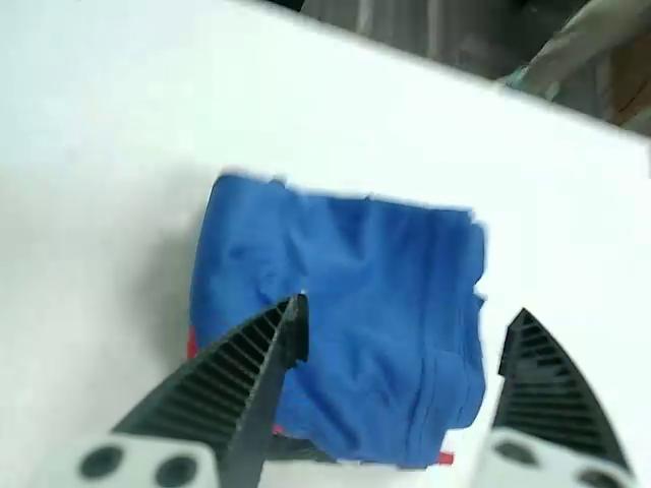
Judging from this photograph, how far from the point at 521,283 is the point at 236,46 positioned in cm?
30.5

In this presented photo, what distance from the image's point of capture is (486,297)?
37.6 cm

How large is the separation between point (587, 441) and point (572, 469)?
0.011 meters

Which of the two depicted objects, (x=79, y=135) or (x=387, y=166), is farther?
(x=387, y=166)

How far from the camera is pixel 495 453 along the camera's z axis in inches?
2.95

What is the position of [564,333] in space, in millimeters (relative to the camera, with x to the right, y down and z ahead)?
(195, 76, 392)

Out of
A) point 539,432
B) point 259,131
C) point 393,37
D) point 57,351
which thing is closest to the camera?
point 539,432

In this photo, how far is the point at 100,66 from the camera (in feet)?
1.068

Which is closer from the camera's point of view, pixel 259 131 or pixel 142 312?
pixel 142 312

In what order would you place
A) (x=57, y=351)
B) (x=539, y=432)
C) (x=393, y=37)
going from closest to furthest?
(x=539, y=432), (x=57, y=351), (x=393, y=37)

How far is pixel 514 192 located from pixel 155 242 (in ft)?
1.003

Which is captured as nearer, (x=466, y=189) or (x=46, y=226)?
(x=46, y=226)

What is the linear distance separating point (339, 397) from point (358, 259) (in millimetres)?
85

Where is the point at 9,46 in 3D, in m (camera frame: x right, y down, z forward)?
(-0.221, -0.135, 0.309)

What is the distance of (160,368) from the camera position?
28.7 centimetres

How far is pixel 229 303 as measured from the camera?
9.92 inches

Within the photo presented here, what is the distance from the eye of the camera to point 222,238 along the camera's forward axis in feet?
0.860

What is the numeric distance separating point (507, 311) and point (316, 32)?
0.285 meters

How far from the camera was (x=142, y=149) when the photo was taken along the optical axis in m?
0.320

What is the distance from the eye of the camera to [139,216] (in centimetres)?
30.8

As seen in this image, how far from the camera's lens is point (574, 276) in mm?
412

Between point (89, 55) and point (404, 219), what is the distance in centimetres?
25.0

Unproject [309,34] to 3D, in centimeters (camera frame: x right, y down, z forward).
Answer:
(-2.2, -17.8, 39.0)
